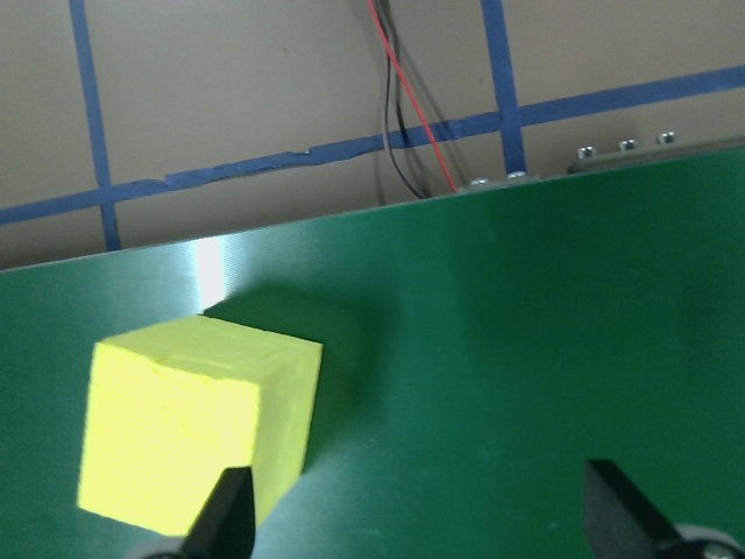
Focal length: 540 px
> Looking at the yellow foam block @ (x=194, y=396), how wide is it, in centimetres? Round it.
8 cm
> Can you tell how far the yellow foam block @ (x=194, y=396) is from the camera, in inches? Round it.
7 in
